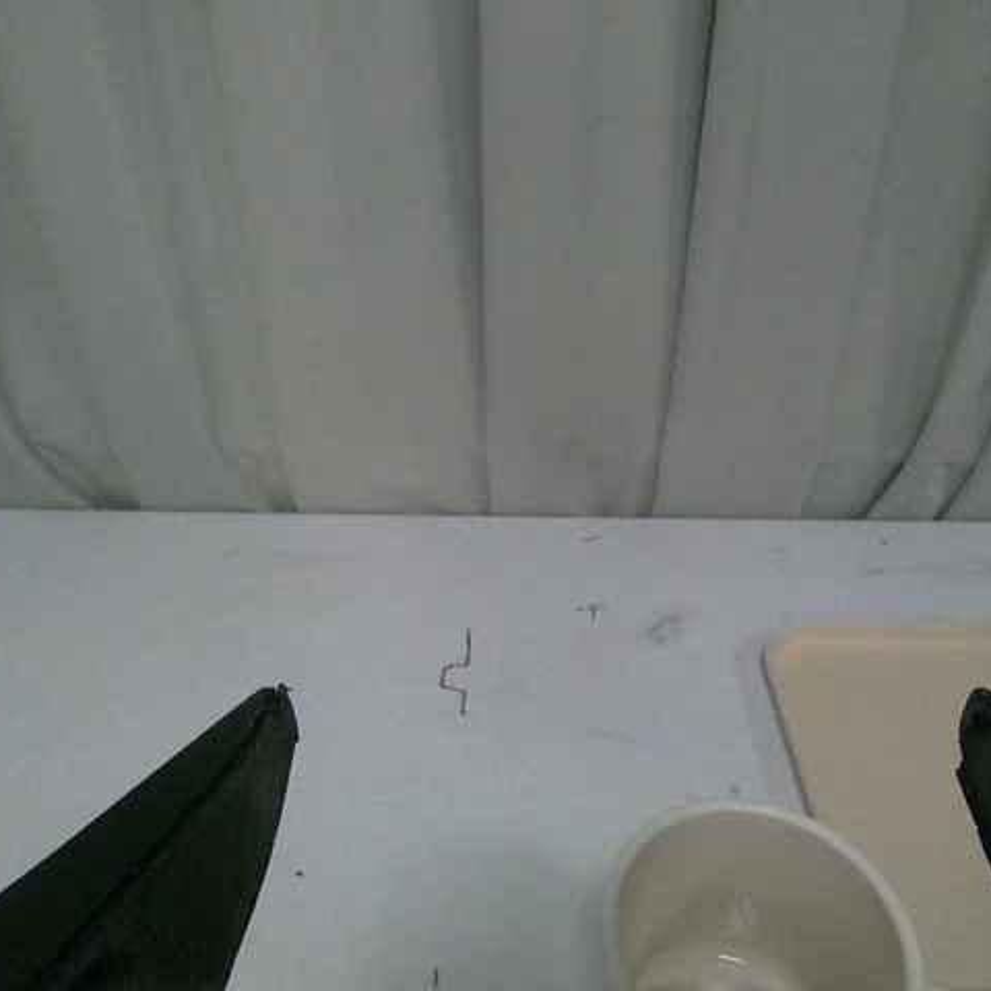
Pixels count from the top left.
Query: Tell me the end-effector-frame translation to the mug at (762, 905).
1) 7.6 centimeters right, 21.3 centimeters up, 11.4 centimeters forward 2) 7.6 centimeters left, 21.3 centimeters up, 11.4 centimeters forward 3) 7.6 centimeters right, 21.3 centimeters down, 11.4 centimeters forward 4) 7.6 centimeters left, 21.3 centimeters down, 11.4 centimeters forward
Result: 3
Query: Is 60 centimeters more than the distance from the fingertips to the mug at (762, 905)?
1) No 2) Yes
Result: 2
